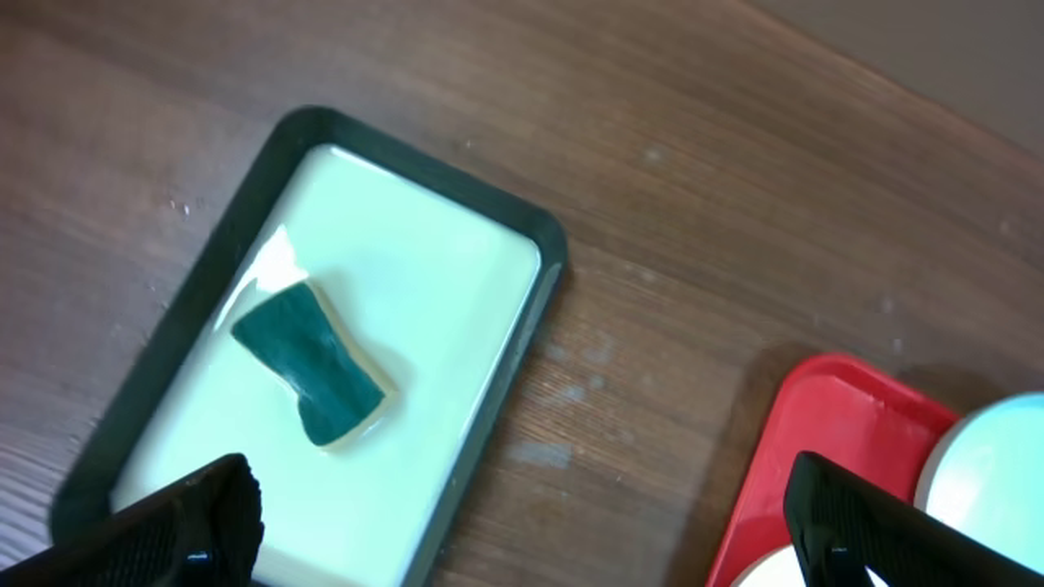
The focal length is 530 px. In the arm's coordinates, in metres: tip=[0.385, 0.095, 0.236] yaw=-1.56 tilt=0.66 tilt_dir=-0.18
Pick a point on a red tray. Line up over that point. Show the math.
Red tray: at (845, 414)
Where the gripper would land: (463, 422)
Gap right in the picture ≈ 0.267 m
Gap up in the picture ≈ 0.005 m
Picture right, in the arm's axes = (cos(yaw), sin(yaw)) = (cos(-1.56), sin(-1.56)) = (0.011, -1.000)
Picture up, in the arm's axes = (-sin(yaw), cos(yaw)) = (1.000, 0.011)
Move = gap right × picture right + gap up × picture up = 0.267 × (0.011, -1.000) + 0.005 × (1.000, 0.011) = (0.008, -0.267) m
Target = tip + move = (0.385, 0.095) + (0.008, -0.267) = (0.393, -0.172) m
Length of the move = √(0.008² + (-0.267)²) = 0.267 m
Lined up to begin with (within 0.02 m)? 0.267 ≥ 0.02, so no
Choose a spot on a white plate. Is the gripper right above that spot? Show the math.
White plate: at (981, 486)
Where the gripper would land: (463, 422)
Gap right in the picture ≈ 0.366 m
Gap up in the picture ≈ -0.044 m
Picture right, in the arm's axes = (cos(yaw), sin(yaw)) = (cos(-1.56), sin(-1.56)) = (0.011, -1.000)
Picture up, in the arm's axes = (-sin(yaw), cos(yaw)) = (1.000, 0.011)
Move = gap right × picture right + gap up × picture up = 0.366 × (0.011, -1.000) + (-0.044) × (1.000, 0.011) = (-0.040, -0.366) m
Target = tip + move = (0.385, 0.095) + (-0.040, -0.366) = (0.345, -0.271) m
Length of the move = √((-0.040)² + (-0.366)²) = 0.368 m
Lined up (within 0.02 m)? 0.368 ≥ 0.02, so no
